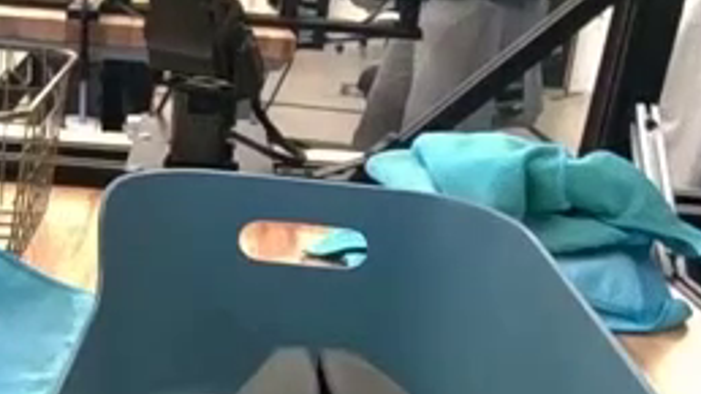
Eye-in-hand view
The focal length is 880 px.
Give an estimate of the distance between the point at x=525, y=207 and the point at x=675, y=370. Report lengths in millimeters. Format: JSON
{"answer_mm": 145}
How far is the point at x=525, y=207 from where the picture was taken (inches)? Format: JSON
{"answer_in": 25.0}
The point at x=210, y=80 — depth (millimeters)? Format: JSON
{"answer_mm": 718}
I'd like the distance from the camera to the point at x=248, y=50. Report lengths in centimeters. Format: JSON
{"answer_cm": 73.1}
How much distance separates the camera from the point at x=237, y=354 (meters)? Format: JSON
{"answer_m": 0.443}
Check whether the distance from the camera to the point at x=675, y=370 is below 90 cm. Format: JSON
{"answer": true}
